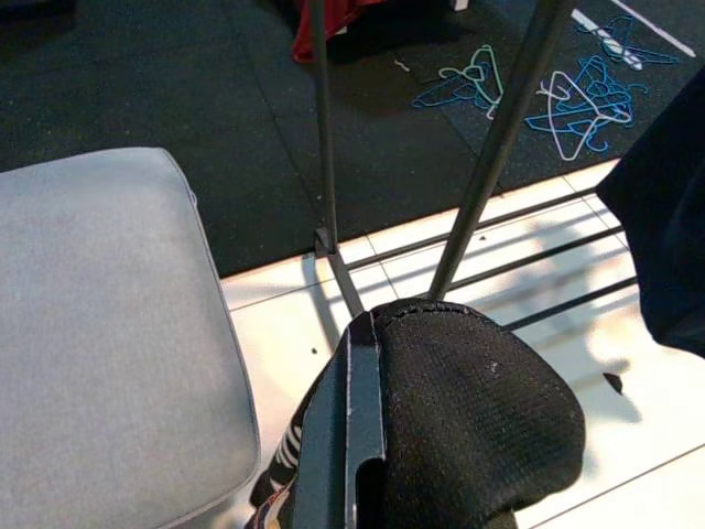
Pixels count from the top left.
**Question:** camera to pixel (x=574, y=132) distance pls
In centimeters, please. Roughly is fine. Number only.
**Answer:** 126

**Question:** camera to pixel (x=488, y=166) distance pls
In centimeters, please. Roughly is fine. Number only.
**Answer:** 33

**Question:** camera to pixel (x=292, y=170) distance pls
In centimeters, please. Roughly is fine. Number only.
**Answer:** 116

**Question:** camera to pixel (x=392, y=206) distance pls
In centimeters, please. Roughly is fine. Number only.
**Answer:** 110

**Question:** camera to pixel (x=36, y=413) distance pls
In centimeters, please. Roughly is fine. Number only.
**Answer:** 45

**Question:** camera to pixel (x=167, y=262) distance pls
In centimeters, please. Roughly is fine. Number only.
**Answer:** 56

